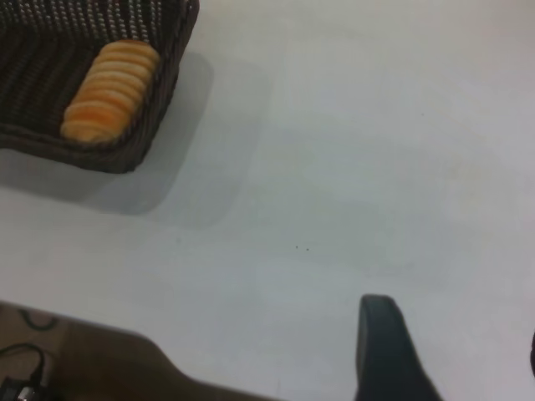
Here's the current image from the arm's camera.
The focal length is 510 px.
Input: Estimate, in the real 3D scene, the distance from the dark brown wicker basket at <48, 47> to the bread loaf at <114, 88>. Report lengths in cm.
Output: Roughly 17.3 cm.
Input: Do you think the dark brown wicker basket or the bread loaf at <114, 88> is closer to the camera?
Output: The bread loaf.
